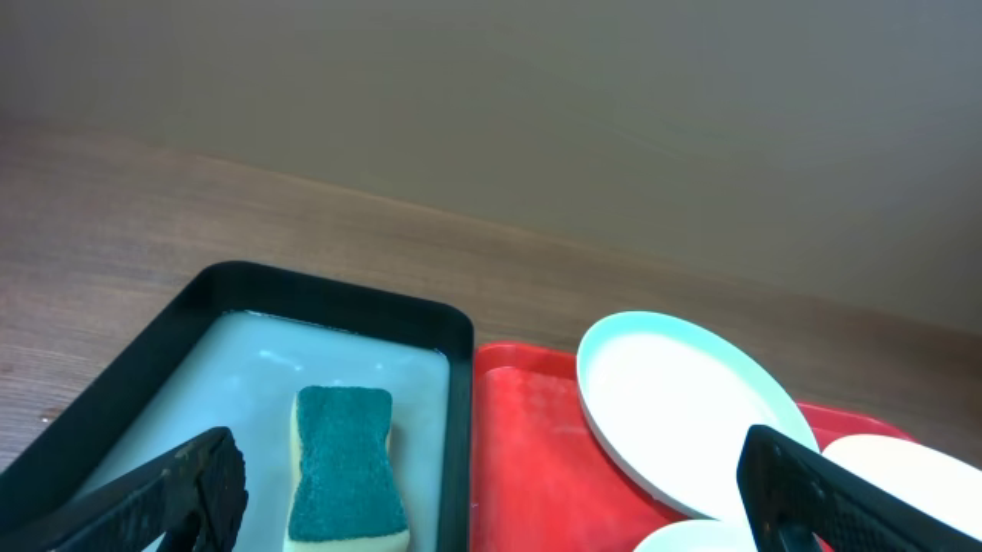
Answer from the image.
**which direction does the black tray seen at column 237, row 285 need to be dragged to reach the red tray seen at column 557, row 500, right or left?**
right

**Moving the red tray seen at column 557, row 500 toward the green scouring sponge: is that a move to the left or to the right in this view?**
left

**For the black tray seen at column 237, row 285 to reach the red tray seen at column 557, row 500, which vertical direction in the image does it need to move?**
down

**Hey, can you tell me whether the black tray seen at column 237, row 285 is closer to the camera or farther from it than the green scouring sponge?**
farther

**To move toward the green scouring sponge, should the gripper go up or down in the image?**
down

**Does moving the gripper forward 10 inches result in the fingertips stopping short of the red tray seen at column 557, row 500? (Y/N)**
N

